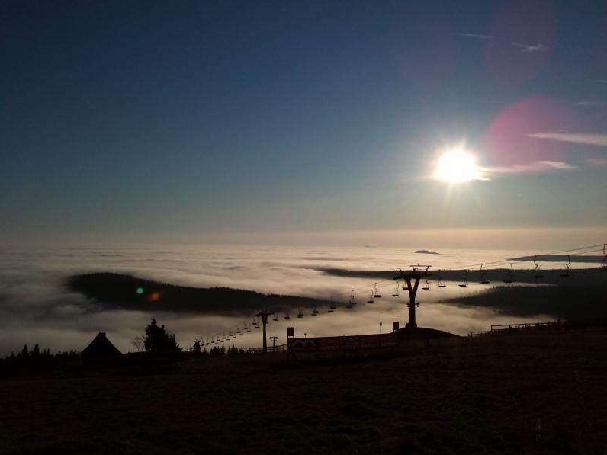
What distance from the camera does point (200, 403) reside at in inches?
836

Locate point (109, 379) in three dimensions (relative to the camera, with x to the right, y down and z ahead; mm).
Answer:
(-14419, 11353, 32761)

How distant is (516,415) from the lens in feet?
55.2

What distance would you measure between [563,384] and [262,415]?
15.0 meters

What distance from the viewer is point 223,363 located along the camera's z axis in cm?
4385

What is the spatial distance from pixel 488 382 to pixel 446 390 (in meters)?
3.20

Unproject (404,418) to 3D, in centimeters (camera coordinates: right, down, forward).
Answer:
(387, 735, 1689)

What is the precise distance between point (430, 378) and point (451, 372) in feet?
8.52

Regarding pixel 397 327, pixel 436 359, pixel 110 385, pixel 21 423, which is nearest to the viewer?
pixel 21 423

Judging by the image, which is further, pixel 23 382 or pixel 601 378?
pixel 23 382

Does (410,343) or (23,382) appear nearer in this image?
(23,382)

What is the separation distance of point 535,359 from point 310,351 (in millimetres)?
18897

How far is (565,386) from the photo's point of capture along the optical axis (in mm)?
21348

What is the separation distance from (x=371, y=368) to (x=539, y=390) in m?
13.7

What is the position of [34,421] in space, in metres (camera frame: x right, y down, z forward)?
(-11.17, 8.06, 18.33)

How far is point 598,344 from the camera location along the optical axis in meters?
36.9

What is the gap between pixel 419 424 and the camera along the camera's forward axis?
1585 centimetres

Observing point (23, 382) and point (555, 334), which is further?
point (555, 334)

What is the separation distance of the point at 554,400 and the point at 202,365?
109ft

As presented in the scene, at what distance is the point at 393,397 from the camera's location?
20815 millimetres

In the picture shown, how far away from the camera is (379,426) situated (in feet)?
52.3

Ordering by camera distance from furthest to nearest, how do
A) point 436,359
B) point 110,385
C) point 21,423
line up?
point 436,359 > point 110,385 > point 21,423

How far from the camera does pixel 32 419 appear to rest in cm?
1867
